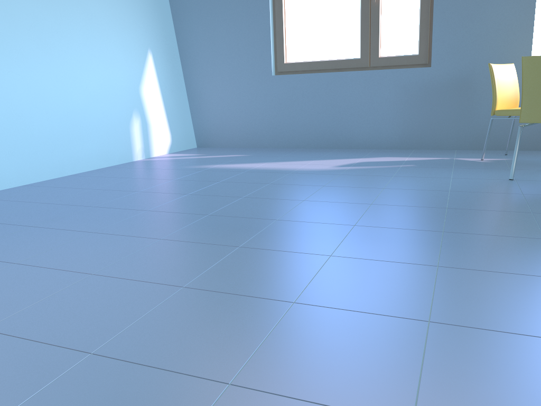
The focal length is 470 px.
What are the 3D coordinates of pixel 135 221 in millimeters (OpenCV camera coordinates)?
(-628, 87, 2180)

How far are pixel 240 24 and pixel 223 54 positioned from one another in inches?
13.3

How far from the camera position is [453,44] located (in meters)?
3.93

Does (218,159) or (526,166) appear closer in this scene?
(526,166)

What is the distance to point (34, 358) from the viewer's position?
1.06 metres

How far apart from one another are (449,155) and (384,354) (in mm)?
3119

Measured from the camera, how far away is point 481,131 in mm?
4002

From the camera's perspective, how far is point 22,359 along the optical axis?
41.6 inches

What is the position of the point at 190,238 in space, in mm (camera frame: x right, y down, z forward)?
(-321, 144, 1891)

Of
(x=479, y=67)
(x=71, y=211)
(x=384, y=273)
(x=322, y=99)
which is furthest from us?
(x=322, y=99)

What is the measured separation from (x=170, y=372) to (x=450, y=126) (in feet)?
12.2

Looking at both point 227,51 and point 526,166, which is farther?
point 227,51

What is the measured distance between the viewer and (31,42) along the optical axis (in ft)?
10.6

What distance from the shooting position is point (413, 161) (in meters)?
3.59

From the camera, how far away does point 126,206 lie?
8.17 ft

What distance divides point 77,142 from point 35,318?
264 cm

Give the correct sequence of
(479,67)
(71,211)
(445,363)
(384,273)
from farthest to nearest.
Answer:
(479,67) > (71,211) > (384,273) > (445,363)

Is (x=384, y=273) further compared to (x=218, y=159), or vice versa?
(x=218, y=159)

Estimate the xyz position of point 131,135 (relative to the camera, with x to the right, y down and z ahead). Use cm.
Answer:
(-124, -60, 416)

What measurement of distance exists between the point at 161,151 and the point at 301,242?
307 cm

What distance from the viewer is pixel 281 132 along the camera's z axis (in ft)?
15.4

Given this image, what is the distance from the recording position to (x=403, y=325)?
3.74 feet

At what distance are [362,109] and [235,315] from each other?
345 centimetres
